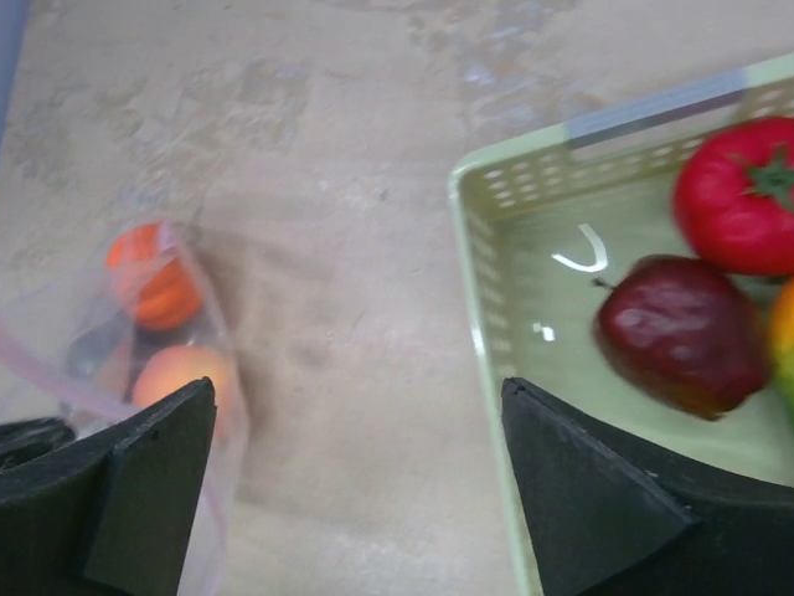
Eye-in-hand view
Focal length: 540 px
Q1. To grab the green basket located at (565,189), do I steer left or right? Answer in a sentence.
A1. Relative to the gripper, the green basket located at (565,189) is on the right.

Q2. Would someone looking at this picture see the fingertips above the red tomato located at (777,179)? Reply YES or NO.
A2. NO.

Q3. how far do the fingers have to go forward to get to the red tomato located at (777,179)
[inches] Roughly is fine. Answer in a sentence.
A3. Looking down the gripper's axis, the fingertips are behind the red tomato located at (777,179) by 5 inches.

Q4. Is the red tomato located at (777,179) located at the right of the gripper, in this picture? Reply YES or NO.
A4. YES

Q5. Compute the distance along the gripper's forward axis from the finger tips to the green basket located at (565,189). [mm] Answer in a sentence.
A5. Along where the gripper points, the separation between its tips and the green basket located at (565,189) is 196 millimetres.

